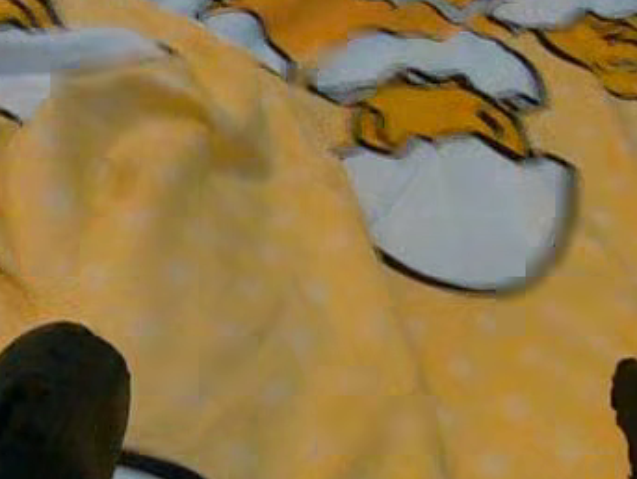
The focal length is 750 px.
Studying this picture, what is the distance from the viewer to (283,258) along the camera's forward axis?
1.047ft

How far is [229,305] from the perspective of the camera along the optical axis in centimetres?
28.3

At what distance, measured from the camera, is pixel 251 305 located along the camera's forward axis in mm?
290

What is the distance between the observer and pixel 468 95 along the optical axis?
457 millimetres

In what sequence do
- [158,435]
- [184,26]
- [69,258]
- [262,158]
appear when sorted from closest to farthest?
[158,435] → [69,258] → [262,158] → [184,26]

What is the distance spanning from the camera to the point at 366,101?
1.462 feet

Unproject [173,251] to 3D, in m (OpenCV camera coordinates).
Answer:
(-0.055, 0.005, 0.285)

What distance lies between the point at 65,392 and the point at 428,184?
32.0 cm

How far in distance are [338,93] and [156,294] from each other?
0.732 ft

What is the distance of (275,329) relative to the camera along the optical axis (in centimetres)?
28.8

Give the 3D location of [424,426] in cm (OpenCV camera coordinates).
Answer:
(3.9, 7.0, 27.6)

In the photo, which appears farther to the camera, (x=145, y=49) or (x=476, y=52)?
(x=476, y=52)

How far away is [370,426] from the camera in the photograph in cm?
27.2

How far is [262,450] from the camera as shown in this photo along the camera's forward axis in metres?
0.251

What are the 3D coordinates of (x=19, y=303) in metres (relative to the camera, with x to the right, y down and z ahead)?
(-0.114, 0.025, 0.286)

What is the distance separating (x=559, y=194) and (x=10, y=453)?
0.353 meters

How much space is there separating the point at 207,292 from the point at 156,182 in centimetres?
5.5

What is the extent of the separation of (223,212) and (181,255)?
3.6 cm

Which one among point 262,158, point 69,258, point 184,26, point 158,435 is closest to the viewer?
point 158,435

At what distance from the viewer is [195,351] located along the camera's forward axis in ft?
0.859

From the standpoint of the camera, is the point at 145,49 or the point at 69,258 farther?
the point at 145,49

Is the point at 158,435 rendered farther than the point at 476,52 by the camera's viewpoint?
No

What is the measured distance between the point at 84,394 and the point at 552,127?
0.391m
